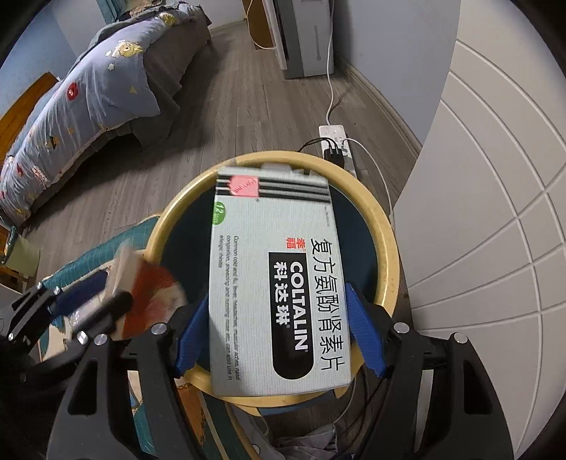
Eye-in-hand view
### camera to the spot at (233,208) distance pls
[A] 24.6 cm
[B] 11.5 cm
[B] 11.5 cm

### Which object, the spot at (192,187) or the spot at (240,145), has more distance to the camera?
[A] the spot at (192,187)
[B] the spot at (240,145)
[B] the spot at (240,145)

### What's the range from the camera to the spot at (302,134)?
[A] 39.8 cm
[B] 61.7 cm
[B] 61.7 cm

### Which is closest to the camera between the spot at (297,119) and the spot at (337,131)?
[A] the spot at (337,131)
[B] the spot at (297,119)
[A] the spot at (337,131)

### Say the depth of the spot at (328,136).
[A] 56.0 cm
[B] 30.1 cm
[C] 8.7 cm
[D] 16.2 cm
[A] 56.0 cm

